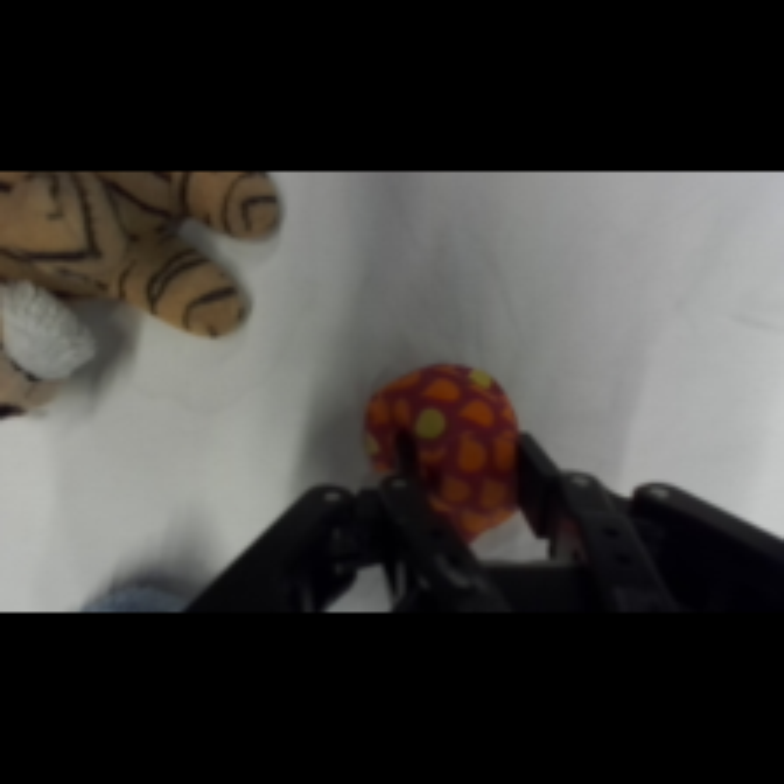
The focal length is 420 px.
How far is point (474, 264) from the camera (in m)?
0.183
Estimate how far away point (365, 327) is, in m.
0.179
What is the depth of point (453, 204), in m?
0.181
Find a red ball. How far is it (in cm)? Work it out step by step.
Location: (446, 439)
Edges: (389, 386), (512, 485)
Size in pixels = sqrt((512 - 389)**2 + (485 - 386)**2) = 158 px
Real size ~ 5.5 cm
Distance from the camera = focal length * real size / size in pixels = 420 * 5.5 / 158 = 14.6 cm
